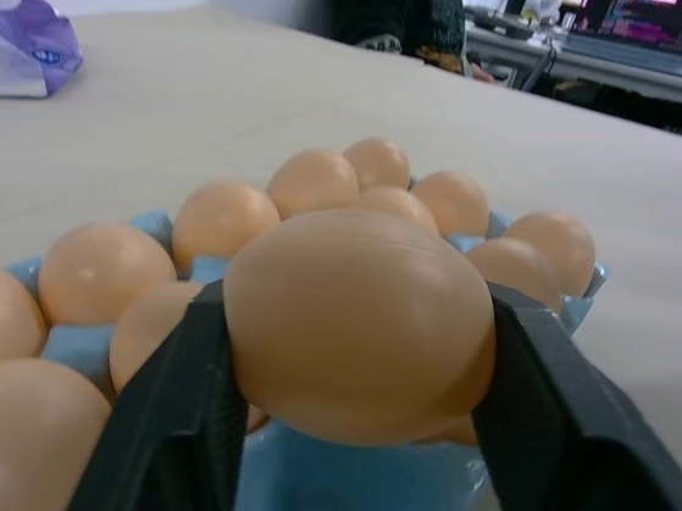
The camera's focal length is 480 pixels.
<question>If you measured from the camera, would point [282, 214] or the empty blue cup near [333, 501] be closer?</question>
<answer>The empty blue cup near [333, 501]</answer>
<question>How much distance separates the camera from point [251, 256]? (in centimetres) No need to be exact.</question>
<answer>8 centimetres</answer>
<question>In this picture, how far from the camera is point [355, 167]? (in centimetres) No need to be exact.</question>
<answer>24 centimetres</answer>
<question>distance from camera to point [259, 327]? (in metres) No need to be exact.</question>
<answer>0.07 metres</answer>
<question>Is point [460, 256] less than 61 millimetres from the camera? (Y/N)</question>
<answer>N</answer>
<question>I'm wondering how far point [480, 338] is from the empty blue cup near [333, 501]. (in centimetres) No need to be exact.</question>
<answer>6 centimetres</answer>
